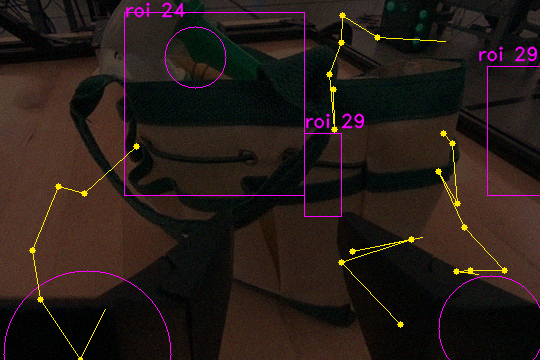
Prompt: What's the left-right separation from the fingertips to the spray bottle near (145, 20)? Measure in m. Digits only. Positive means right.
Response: -0.062

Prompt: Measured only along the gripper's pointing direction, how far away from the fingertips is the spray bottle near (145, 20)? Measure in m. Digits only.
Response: 0.076

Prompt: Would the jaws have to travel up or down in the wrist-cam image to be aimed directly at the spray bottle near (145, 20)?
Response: up

